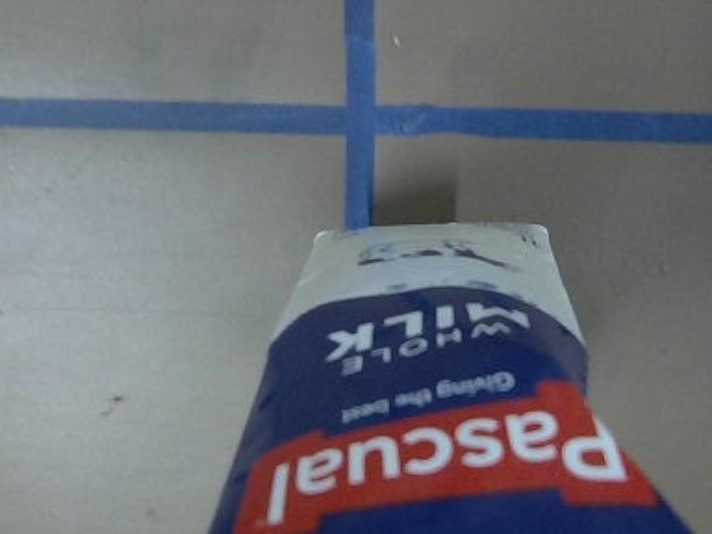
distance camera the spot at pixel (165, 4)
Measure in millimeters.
291 mm

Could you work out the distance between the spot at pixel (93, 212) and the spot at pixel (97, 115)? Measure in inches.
1.4 in

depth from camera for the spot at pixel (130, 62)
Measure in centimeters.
29.8 cm

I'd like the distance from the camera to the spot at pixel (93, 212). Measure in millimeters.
315 mm

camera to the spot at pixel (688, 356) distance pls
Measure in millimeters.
317 mm

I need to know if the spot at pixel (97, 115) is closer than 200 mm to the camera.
No

